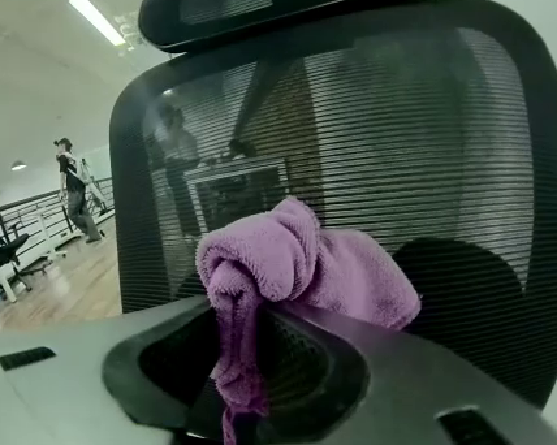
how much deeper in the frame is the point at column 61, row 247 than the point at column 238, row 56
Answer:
202.9 cm.
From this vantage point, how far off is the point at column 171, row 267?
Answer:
16.1 cm.
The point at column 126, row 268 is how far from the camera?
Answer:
16.9 cm.
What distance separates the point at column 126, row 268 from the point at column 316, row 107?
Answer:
24.2 cm.
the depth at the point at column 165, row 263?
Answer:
16.2 cm.
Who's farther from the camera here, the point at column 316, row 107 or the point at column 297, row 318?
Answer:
The point at column 316, row 107.
